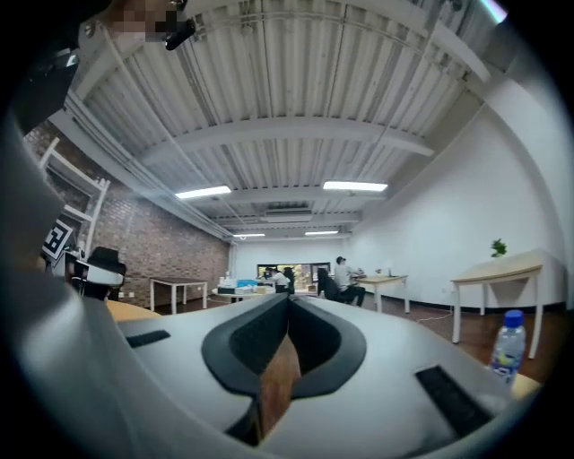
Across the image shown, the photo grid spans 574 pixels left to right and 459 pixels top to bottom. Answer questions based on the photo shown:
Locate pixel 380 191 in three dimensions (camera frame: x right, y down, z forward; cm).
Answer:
(234.6, -94.3, 303.6)

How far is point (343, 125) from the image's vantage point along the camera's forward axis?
1.44 metres

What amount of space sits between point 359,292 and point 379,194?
239.1cm

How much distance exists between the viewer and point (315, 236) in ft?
16.93

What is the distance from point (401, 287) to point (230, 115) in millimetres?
4649

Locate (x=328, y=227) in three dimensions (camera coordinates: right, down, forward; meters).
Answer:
(1.571, -0.038, 5.249)

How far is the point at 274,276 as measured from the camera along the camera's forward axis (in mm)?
3958

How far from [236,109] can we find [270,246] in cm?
454.4

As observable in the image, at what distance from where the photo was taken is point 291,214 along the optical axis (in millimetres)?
3772

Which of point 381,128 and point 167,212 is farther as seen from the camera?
point 167,212

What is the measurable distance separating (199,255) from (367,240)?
5405 millimetres

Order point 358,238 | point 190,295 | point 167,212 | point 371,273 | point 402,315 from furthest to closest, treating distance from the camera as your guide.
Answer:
point 358,238
point 371,273
point 190,295
point 167,212
point 402,315

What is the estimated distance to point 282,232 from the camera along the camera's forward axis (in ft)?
17.07

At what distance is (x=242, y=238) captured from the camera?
203.63 inches

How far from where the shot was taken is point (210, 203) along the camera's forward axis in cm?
313.6

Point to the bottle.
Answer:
[508,345]

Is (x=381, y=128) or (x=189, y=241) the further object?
(x=189, y=241)

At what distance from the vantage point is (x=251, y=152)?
2.08m
